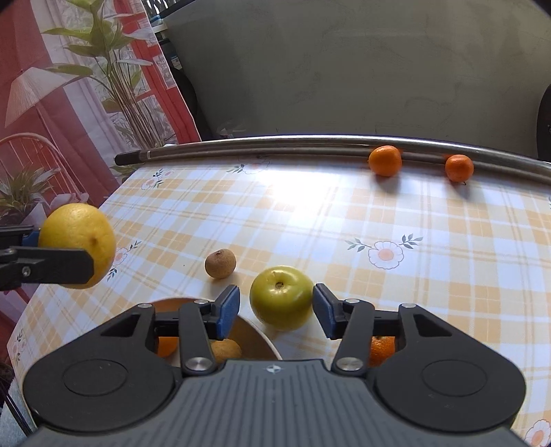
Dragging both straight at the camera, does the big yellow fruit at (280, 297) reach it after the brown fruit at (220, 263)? no
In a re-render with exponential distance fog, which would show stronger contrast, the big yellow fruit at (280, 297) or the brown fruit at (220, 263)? the big yellow fruit
